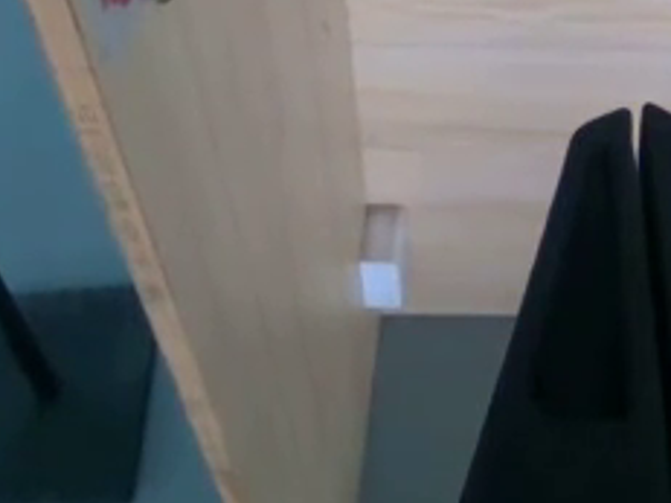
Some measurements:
- Between the spot at (347, 408) and the spot at (126, 341), which is further from where the shot was taken?
- the spot at (126, 341)
- Between the spot at (53, 129) and the spot at (36, 443), which is further from where the shot was taken?
- the spot at (53, 129)
- Between the spot at (126, 312) and the spot at (419, 495), which is further from where the shot was taken?
- the spot at (126, 312)
- Looking at this photo, what's the depth of the spot at (248, 283)?
- 567 millimetres
